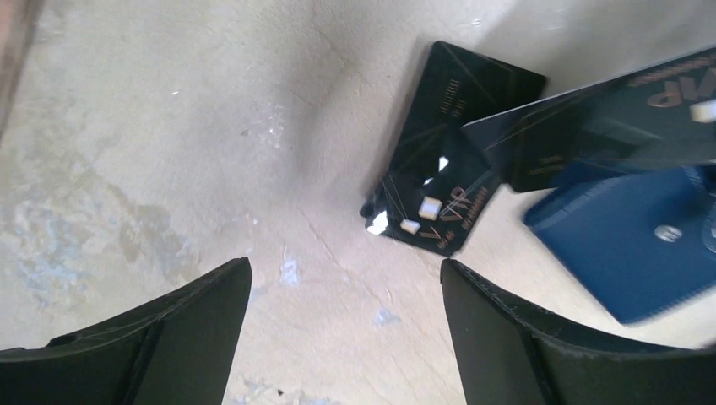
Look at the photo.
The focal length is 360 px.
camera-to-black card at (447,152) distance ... 6.7 inches
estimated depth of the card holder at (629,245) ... 7.6 inches
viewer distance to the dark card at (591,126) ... 5.1 inches
